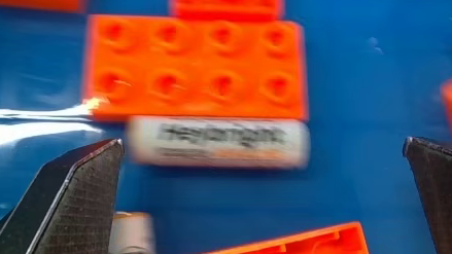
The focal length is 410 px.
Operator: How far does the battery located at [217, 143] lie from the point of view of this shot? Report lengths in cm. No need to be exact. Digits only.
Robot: 12
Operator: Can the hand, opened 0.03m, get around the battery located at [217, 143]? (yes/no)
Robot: yes
